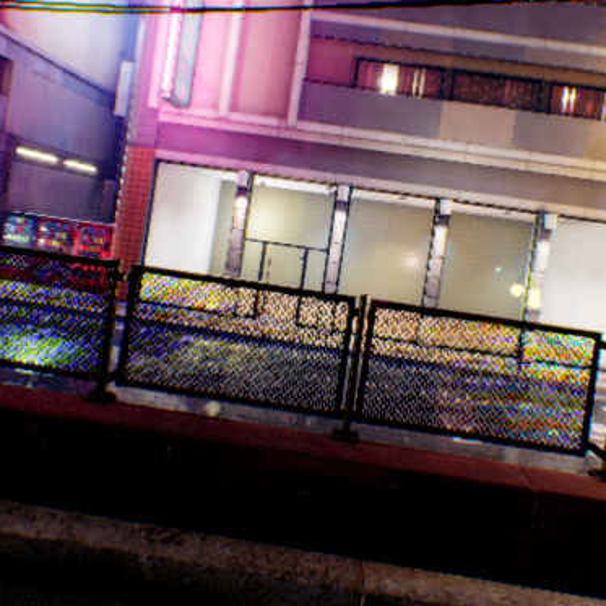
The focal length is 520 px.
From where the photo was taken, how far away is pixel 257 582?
14.0ft

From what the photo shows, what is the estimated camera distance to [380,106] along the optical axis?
13822 millimetres

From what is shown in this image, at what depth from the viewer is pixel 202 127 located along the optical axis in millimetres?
14586

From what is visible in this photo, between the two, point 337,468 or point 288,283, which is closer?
point 337,468

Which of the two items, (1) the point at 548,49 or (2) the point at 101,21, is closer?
(1) the point at 548,49

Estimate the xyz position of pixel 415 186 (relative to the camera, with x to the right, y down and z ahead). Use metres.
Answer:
(3.18, -3.35, 14.22)

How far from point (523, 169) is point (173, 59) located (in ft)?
32.4

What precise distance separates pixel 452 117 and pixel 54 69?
13175 millimetres

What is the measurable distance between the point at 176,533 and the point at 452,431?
2541 millimetres

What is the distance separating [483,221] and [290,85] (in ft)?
36.4

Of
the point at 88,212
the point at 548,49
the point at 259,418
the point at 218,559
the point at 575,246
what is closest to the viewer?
the point at 218,559

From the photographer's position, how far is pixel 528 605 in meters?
4.23

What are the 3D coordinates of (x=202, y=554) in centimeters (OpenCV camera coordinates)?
(-76, 189, 438)

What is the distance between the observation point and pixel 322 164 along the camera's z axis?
14411 millimetres

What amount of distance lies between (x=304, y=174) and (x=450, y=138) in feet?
13.9

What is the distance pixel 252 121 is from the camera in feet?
46.7

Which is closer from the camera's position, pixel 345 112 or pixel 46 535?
pixel 46 535

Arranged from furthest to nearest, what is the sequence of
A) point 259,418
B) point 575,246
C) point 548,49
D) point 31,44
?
point 575,246 > point 31,44 > point 548,49 > point 259,418

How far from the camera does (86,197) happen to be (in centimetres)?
2082

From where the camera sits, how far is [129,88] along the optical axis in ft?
64.3

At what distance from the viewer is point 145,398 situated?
28.8 feet

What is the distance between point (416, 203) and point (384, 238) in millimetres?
2459

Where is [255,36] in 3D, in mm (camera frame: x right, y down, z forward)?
(-1356, -7655, 14074)
